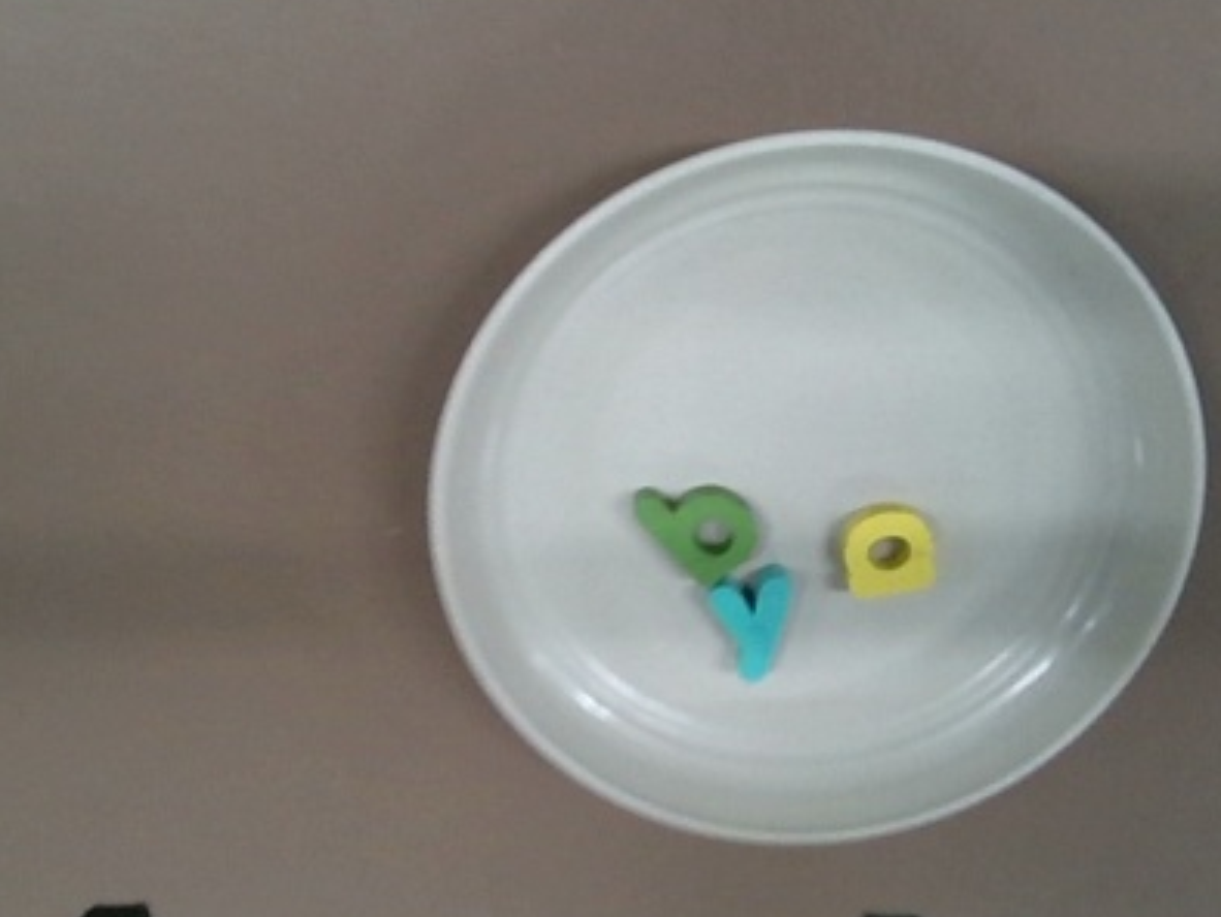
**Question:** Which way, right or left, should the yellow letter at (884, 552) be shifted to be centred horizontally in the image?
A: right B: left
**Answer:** B: left

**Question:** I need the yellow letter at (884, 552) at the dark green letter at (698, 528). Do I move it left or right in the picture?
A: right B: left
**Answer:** B: left

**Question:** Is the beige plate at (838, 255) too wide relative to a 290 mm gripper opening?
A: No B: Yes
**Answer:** A: No

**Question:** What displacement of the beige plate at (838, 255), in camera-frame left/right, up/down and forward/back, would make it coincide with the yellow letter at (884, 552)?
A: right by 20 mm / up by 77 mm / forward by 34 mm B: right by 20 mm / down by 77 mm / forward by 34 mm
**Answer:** B: right by 20 mm / down by 77 mm / forward by 34 mm

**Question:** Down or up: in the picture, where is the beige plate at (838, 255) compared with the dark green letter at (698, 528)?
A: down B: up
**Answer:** B: up

